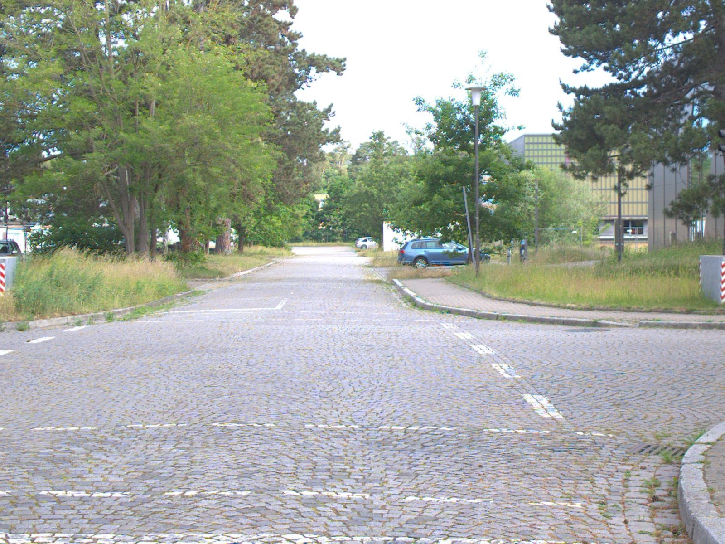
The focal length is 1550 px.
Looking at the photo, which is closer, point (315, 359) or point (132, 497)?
point (132, 497)

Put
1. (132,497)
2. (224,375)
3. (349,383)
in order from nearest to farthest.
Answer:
(132,497) → (349,383) → (224,375)

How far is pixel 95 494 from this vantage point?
9.14m

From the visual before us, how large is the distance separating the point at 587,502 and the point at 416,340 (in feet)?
41.8

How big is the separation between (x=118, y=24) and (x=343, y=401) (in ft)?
154

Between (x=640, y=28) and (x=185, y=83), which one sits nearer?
(x=640, y=28)

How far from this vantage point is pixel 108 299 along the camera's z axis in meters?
29.7

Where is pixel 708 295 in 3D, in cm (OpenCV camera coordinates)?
(652, 44, 2932)

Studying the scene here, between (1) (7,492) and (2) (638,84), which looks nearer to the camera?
(1) (7,492)

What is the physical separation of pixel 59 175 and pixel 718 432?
56.9 meters

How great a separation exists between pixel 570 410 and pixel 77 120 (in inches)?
1816

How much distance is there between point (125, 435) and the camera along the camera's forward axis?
38.2 feet

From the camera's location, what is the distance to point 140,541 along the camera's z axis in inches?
311

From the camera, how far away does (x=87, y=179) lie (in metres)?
57.3

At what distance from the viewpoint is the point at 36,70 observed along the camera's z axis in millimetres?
55514

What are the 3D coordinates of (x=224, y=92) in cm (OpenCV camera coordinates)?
(-501, -649, 5650)

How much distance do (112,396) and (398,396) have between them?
2.66m

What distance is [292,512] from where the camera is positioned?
864 cm

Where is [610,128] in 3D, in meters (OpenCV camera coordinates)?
(6.72, -3.88, 42.14)

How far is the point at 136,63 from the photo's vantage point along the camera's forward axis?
63.9 meters

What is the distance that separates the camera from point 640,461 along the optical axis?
11.0 metres

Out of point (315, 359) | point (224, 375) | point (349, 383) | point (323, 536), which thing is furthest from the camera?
point (315, 359)

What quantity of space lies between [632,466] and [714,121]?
33126 millimetres
